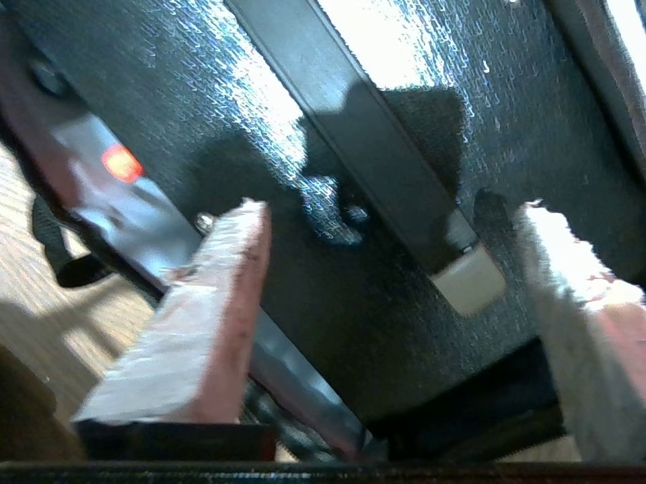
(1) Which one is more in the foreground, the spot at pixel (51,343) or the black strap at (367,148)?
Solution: the black strap at (367,148)
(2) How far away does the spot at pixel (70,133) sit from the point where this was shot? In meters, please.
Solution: 0.177 m
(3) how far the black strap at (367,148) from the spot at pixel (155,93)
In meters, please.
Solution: 0.079 m
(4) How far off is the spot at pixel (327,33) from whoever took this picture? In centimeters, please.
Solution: 13.9 cm
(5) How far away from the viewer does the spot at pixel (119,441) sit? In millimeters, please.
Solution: 64 mm
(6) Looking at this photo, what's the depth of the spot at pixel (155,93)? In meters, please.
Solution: 0.160 m
